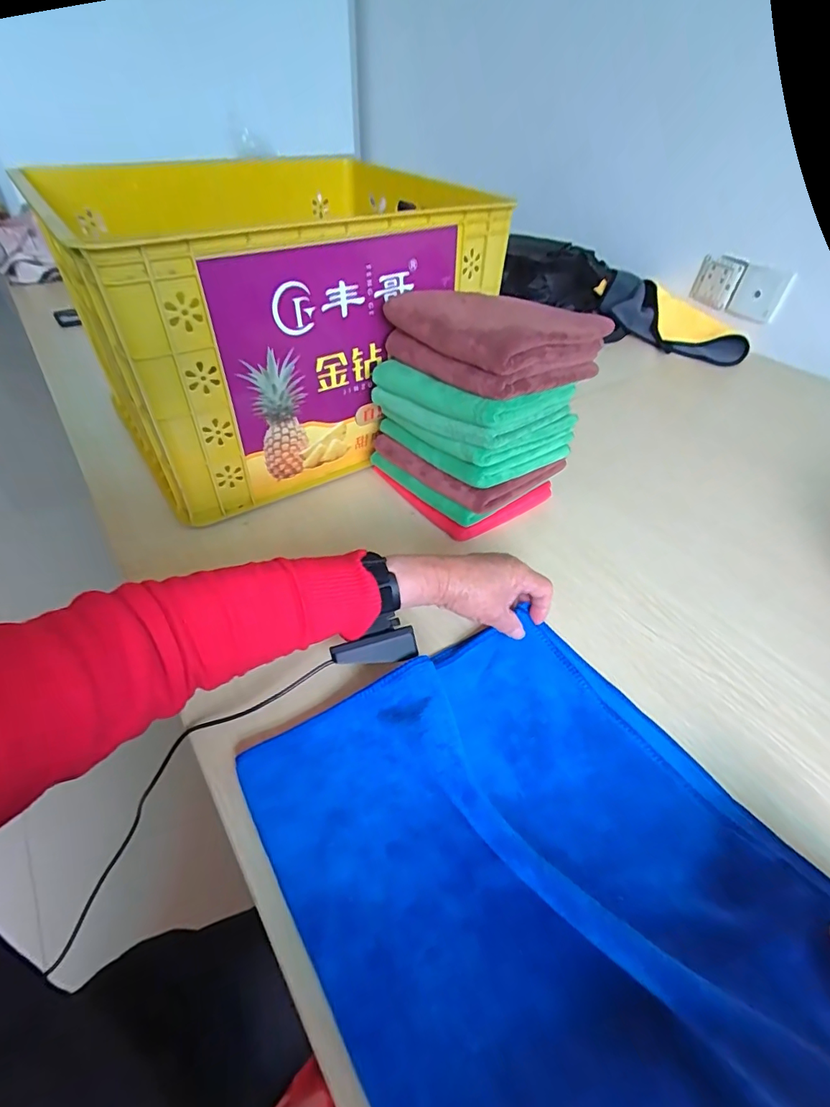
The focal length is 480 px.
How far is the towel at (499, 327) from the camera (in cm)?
48.7
